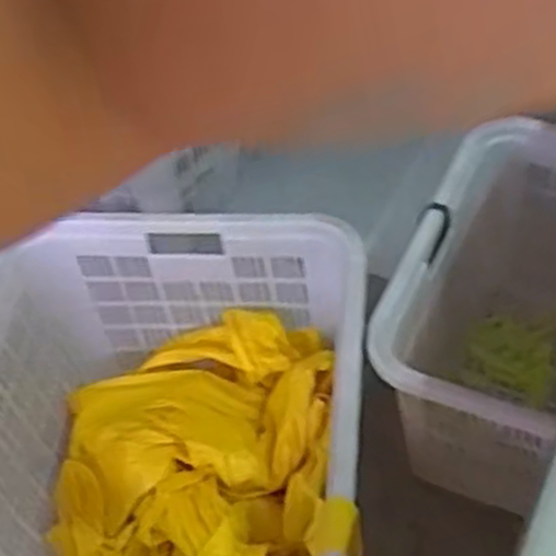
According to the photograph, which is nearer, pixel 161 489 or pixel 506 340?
pixel 161 489

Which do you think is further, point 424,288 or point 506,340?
point 506,340

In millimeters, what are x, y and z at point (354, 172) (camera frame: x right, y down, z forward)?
(164, -222, 1851)

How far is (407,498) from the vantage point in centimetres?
147.5

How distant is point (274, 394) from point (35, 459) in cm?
40.5

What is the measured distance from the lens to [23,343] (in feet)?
4.606

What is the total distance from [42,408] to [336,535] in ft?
2.066

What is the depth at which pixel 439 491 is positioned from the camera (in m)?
1.446

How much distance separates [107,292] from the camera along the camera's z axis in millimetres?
1535

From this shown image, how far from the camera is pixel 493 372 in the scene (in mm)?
1659

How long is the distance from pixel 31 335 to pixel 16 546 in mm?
330

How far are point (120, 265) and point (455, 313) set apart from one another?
712 mm

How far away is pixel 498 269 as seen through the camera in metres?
1.709

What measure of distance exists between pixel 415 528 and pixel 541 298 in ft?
1.802

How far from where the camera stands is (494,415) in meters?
1.150

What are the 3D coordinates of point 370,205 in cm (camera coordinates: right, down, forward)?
(20.3, -15.6, 187.9)

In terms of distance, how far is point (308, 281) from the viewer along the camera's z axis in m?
1.508

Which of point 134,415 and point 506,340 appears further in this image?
point 506,340

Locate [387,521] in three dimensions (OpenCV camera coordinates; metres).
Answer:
(0.193, 0.426, 1.490)

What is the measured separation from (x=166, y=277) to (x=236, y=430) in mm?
286

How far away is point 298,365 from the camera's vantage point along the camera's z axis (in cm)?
143.8
